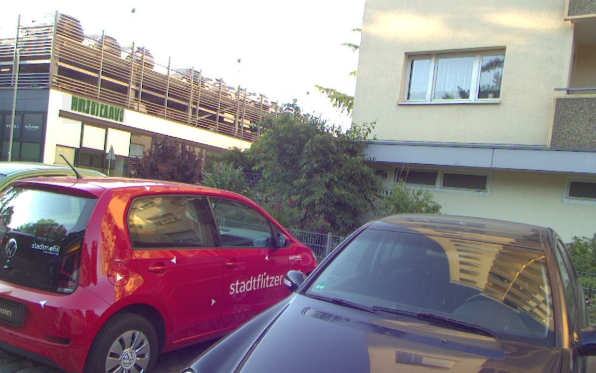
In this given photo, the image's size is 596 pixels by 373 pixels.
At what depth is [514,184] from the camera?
1178 cm

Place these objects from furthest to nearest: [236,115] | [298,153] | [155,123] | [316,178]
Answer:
1. [236,115]
2. [155,123]
3. [298,153]
4. [316,178]

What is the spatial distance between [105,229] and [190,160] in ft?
34.8

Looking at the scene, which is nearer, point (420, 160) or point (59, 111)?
point (420, 160)

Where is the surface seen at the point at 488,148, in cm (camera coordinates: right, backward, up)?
(414, -1138, 78)

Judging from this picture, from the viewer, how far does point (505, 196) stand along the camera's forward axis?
11873 millimetres

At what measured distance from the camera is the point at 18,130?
93.3ft

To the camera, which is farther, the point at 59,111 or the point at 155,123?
the point at 155,123

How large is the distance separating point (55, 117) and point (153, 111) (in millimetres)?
6995

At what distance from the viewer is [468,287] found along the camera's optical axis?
176 inches

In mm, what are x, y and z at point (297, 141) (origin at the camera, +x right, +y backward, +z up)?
(-33, -13430, 1126)

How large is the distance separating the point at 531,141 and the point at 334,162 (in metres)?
4.37

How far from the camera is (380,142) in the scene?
13511mm

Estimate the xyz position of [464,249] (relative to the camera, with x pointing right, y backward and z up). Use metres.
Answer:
(0.99, -3.05, -0.36)

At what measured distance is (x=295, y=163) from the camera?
13806 mm

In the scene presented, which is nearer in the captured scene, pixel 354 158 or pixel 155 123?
pixel 354 158

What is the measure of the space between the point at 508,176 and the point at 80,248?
34.9ft

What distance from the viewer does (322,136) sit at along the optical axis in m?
12.5

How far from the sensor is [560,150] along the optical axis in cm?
1061

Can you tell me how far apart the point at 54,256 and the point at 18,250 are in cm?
25

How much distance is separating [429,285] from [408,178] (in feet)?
31.2

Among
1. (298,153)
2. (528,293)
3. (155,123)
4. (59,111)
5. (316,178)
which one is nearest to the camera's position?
(528,293)

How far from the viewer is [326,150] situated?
12464 mm
